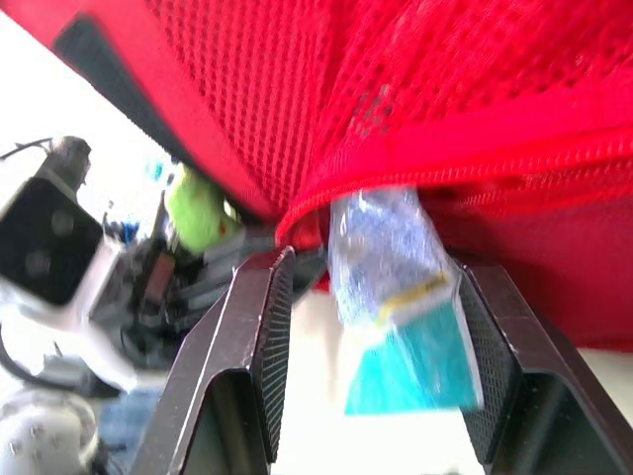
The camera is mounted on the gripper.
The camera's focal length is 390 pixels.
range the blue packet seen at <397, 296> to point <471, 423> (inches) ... 1
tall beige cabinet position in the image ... not in view
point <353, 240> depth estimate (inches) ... 3
